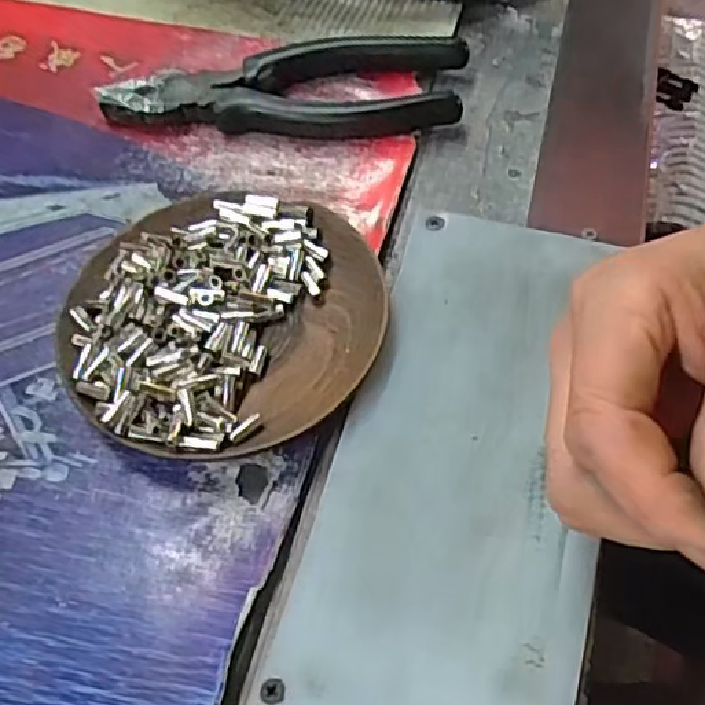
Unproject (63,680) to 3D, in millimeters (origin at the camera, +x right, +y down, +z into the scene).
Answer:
(-87, 100, 239)

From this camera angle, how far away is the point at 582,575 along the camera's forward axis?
0.234 m

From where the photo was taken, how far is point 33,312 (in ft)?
1.035

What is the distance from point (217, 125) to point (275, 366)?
0.440ft

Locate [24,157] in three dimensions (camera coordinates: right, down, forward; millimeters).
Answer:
(-142, -85, 361)

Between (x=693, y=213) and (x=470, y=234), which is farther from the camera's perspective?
(x=693, y=213)

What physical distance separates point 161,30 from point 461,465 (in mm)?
280

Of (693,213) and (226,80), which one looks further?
(693,213)

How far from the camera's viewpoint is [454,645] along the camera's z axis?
0.227m

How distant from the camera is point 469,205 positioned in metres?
0.335

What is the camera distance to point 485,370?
0.281m

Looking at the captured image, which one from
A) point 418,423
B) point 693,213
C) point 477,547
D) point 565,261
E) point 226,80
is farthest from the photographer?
point 693,213

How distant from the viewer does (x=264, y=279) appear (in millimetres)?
303

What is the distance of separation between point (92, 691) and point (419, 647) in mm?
100

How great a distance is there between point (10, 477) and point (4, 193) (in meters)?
0.135

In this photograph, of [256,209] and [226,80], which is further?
[226,80]

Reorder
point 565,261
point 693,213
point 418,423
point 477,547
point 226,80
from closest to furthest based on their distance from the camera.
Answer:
point 477,547, point 418,423, point 565,261, point 226,80, point 693,213

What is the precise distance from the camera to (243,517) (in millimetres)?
262

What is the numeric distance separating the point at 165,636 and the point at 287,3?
1.042ft

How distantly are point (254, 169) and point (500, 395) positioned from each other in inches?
6.12

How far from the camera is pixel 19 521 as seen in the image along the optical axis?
0.881 ft

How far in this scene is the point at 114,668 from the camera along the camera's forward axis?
0.240 m

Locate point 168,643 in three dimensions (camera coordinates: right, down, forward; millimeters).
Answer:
(-57, 91, 242)
